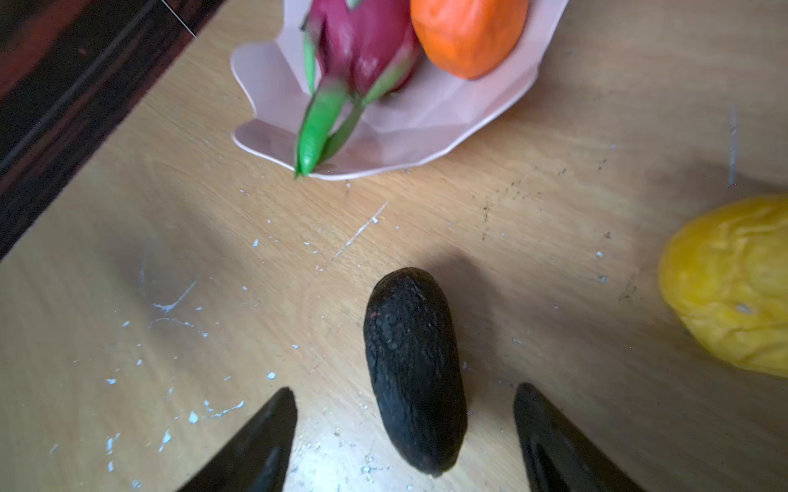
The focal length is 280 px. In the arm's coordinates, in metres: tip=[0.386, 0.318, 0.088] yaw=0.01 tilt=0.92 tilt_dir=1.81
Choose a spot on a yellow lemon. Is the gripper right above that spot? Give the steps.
Yellow lemon: at (715, 272)
Going straight down, the gripper lands at: (419, 395)
Error right in the image ≈ 0.122 m
Error up in the image ≈ 0.044 m
Image right, in the arm's axes = (cos(yaw), sin(yaw)) = (cos(0.01), sin(0.01)) = (1.000, 0.010)
Image up, in the arm's axes = (-sin(yaw), cos(yaw)) = (-0.010, 1.000)
Move = error right × image right + error up × image up = 0.122 × (1.000, 0.010) + 0.044 × (-0.010, 1.000) = (0.122, 0.045) m
Target = tip + move = (0.386, 0.318) + (0.122, 0.045) = (0.508, 0.363) m
Length of the move = √(0.122² + 0.045²) = 0.130 m
Lined up (within 0.02 m)? 0.130 ≥ 0.02, so no
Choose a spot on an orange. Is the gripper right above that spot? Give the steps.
Orange: at (469, 33)
Going straight down, the gripper lands at: (419, 395)
Error right in the image ≈ 0.041 m
Error up in the image ≈ 0.176 m
Image right, in the arm's axes = (cos(yaw), sin(yaw)) = (cos(0.01), sin(0.01)) = (1.000, 0.010)
Image up, in the arm's axes = (-sin(yaw), cos(yaw)) = (-0.010, 1.000)
Move = error right × image right + error up × image up = 0.041 × (1.000, 0.010) + 0.176 × (-0.010, 1.000) = (0.039, 0.176) m
Target = tip + move = (0.386, 0.318) + (0.039, 0.176) = (0.425, 0.494) m
Length of the move = √(0.039² + 0.176²) = 0.180 m
Lined up (within 0.02 m)? 0.180 ≥ 0.02, so no
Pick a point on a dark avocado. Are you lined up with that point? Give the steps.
Dark avocado: at (408, 330)
Going straight down, the gripper lands at: (419, 395)
Error right in the image ≈ -0.004 m
Error up in the image ≈ 0.026 m
Image right, in the arm's axes = (cos(yaw), sin(yaw)) = (cos(0.01), sin(0.01)) = (1.000, 0.010)
Image up, in the arm's axes = (-sin(yaw), cos(yaw)) = (-0.010, 1.000)
Move = error right × image right + error up × image up = -0.004 × (1.000, 0.010) + 0.026 × (-0.010, 1.000) = (-0.004, 0.026) m
Target = tip + move = (0.386, 0.318) + (-0.004, 0.026) = (0.382, 0.344) m
Length of the move = √((-0.004)² + 0.026²) = 0.026 m
Lined up (within 0.02 m)? 0.026 ≥ 0.02, so no
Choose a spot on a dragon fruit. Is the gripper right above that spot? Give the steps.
Dragon fruit: at (359, 35)
Going straight down, the gripper lands at: (419, 395)
Error right in the image ≈ -0.026 m
Error up in the image ≈ 0.194 m
Image right, in the arm's axes = (cos(yaw), sin(yaw)) = (cos(0.01), sin(0.01)) = (1.000, 0.010)
Image up, in the arm's axes = (-sin(yaw), cos(yaw)) = (-0.010, 1.000)
Move = error right × image right + error up × image up = -0.026 × (1.000, 0.010) + 0.194 × (-0.010, 1.000) = (-0.028, 0.194) m
Target = tip + move = (0.386, 0.318) + (-0.028, 0.194) = (0.358, 0.512) m
Length of the move = √((-0.028)² + 0.194²) = 0.196 m
Lined up (within 0.02 m)? 0.196 ≥ 0.02, so no
